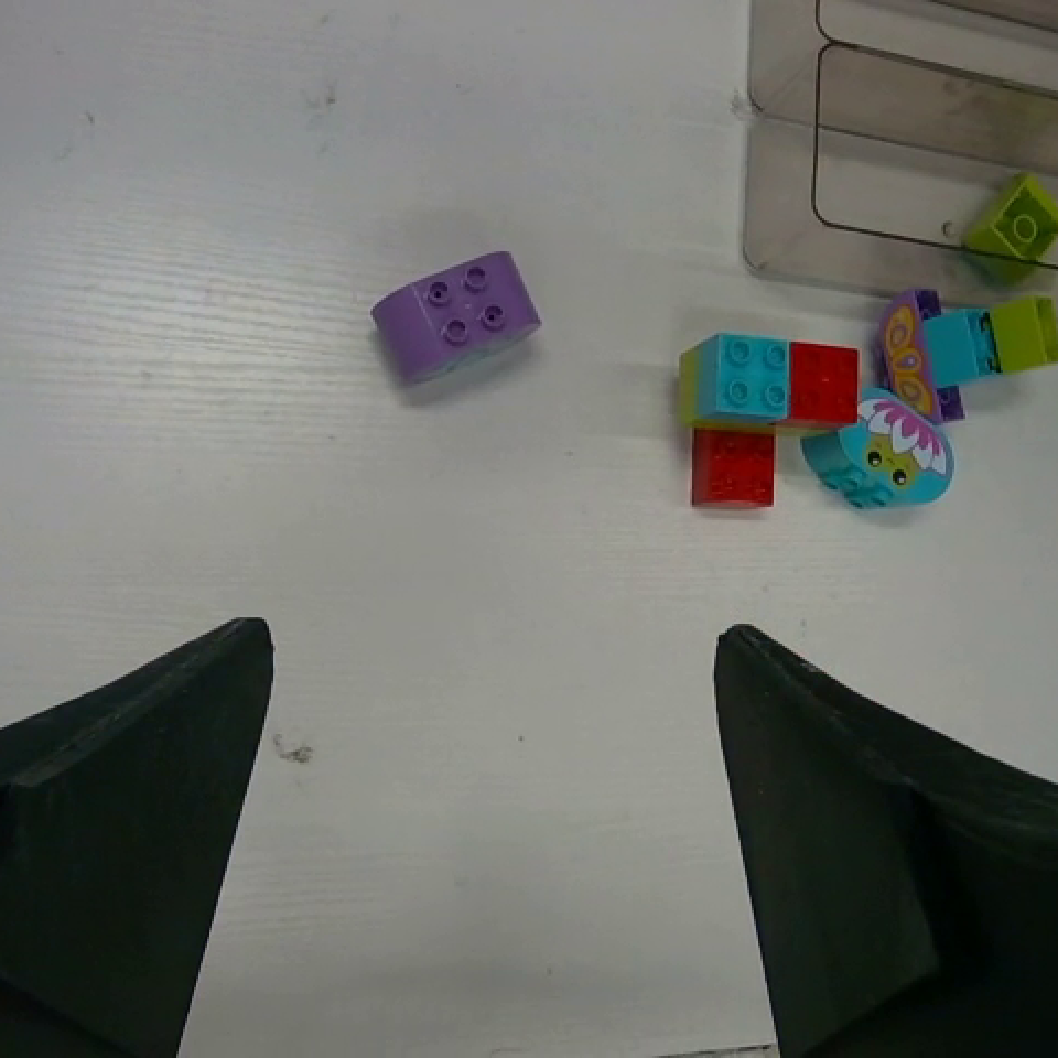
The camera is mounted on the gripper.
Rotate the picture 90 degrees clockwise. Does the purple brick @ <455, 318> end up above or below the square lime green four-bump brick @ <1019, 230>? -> above
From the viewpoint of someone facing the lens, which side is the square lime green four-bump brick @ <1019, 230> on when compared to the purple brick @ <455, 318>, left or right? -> left
